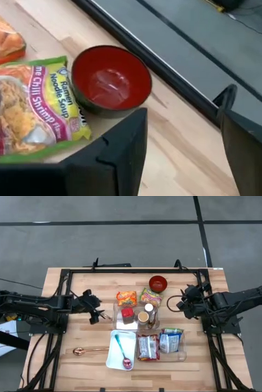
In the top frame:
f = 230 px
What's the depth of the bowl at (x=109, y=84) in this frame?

0.349 metres

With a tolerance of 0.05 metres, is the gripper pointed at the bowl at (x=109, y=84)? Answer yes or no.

no

